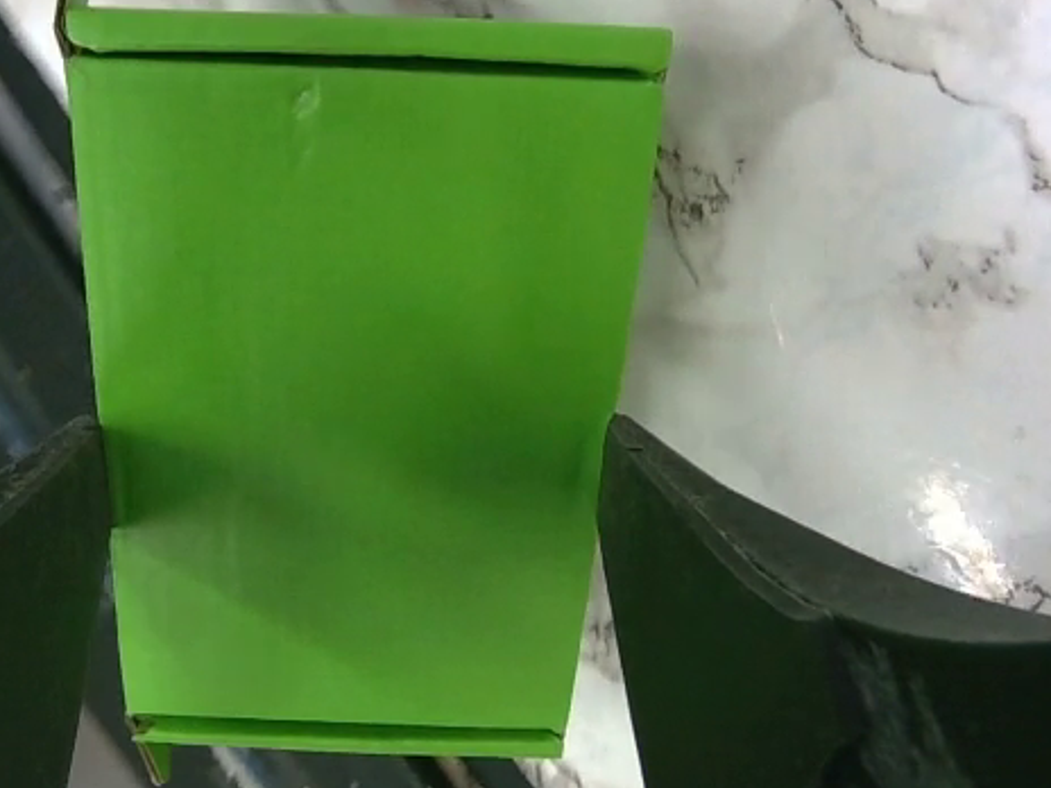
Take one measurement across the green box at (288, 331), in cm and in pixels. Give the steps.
Actual size ≈ 8.0 cm
Opposite edges: (90, 306), (620, 375)
Apparent size = √((620 − 90)² + (375 − 306)²) = 534 px
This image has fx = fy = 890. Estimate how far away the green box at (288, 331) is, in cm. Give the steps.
Distance from the camera = focal length × actual size ÷ apparent size = 890 × 8.0 ÷ 534 = 13.3 cm
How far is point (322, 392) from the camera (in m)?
0.14
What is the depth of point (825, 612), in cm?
6.8
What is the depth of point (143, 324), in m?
0.13
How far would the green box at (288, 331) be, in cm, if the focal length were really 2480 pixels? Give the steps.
Distance from the camera = focal length × actual size ÷ apparent size = 2480 × 8.0 ÷ 534 = 37.2 cm
